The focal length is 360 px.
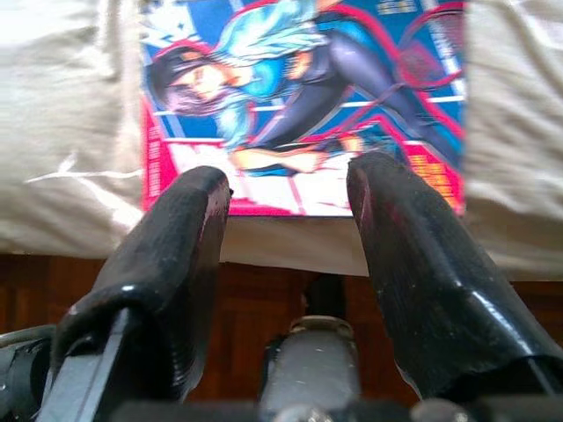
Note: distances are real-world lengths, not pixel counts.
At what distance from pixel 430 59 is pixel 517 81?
0.191 feet

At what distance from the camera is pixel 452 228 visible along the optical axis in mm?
62

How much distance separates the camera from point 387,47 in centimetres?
21.9

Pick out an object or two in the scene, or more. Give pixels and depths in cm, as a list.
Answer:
- magazine (308, 98): 22.9 cm

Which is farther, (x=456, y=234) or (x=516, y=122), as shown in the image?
(x=516, y=122)

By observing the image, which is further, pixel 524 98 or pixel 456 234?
pixel 524 98

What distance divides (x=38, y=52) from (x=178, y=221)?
0.294 meters

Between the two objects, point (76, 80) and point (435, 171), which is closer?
point (435, 171)

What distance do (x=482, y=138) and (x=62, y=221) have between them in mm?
320

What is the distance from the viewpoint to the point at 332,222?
0.812ft

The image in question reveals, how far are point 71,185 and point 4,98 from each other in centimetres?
8.7

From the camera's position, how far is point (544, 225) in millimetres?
223

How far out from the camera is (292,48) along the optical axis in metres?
0.229

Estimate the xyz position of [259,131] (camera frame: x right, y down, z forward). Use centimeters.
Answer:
(-1.3, -5.2, 23.5)

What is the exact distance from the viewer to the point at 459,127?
8.51 inches

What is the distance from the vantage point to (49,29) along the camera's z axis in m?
0.269

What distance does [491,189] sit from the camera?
0.221 metres

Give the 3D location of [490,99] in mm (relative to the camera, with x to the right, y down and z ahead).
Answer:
(135, -70, 220)
